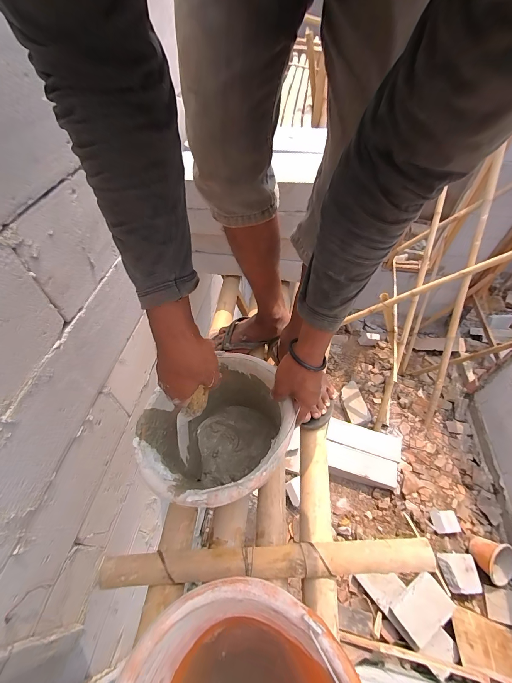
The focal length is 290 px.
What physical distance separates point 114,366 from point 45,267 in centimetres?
33.0

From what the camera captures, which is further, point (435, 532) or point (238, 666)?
point (435, 532)

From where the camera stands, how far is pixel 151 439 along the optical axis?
48.4 centimetres

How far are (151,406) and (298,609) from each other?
13.75 inches

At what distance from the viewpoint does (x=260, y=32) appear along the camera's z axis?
363mm

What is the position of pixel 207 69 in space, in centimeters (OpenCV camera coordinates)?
(-6.3, -35.2, 37.4)

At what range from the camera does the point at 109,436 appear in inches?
31.34

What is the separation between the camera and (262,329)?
2.394 ft

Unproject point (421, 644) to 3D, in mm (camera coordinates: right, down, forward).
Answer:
(1004, 1835, 1752)

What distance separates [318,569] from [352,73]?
0.673 metres

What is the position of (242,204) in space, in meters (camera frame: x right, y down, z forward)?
(-0.023, -0.236, 0.498)

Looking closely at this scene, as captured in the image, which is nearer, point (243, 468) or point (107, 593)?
point (243, 468)

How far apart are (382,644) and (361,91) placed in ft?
8.686

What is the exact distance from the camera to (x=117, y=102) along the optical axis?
0.226m

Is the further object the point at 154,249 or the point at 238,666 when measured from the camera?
the point at 238,666

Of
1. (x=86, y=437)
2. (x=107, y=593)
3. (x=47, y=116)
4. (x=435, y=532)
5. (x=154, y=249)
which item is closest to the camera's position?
(x=154, y=249)

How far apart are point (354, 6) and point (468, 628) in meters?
2.973

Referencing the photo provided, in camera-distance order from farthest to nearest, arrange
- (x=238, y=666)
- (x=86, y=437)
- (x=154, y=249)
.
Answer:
(x=86, y=437), (x=238, y=666), (x=154, y=249)

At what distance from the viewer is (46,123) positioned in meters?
0.456

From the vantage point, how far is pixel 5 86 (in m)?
0.385

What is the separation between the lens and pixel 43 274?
0.493 m

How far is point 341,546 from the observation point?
475 mm

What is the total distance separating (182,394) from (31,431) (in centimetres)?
38.3
